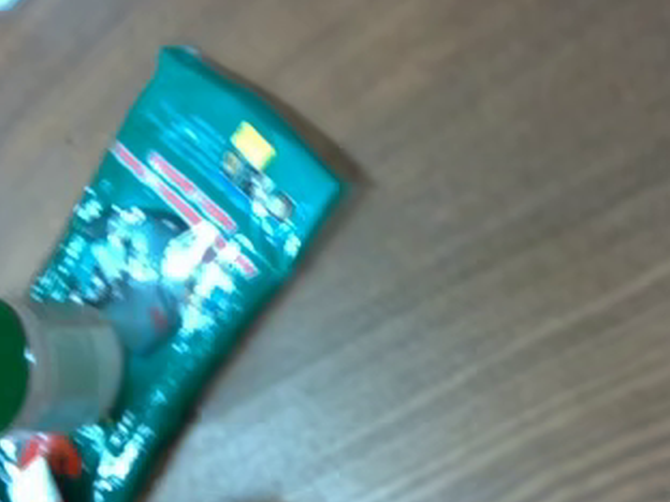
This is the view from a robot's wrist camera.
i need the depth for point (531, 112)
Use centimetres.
The depth is 28 cm.
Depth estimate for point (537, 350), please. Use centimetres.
Looks like 27 cm.
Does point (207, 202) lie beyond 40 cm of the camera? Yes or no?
No
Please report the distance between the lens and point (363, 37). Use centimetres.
Point (363, 37) sits about 32 cm away.
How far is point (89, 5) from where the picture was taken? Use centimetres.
Depth: 42 cm.
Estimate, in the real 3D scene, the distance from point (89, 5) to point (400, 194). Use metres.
Roughly 0.24 m.
